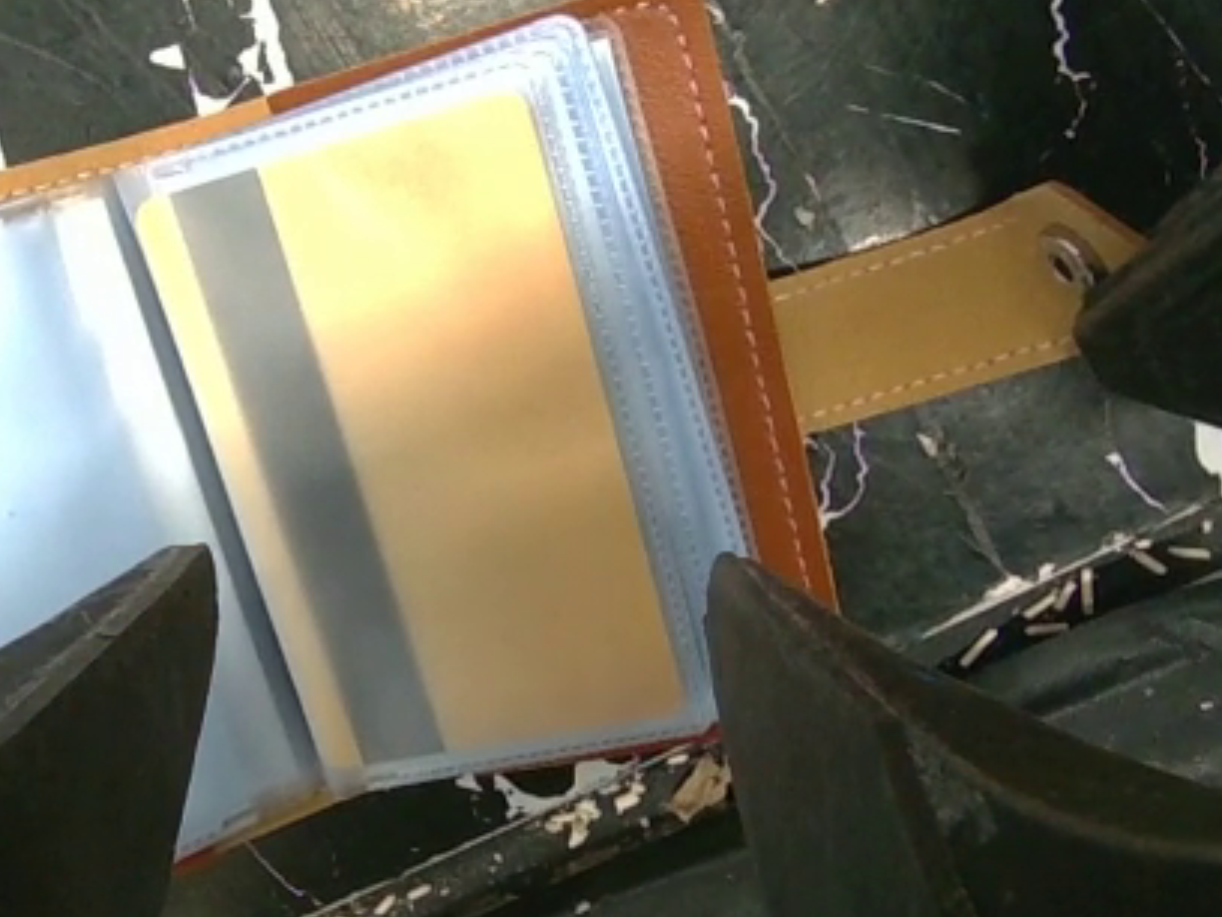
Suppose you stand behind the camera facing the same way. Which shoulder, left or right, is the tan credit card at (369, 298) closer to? left
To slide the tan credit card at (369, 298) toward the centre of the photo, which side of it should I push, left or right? left
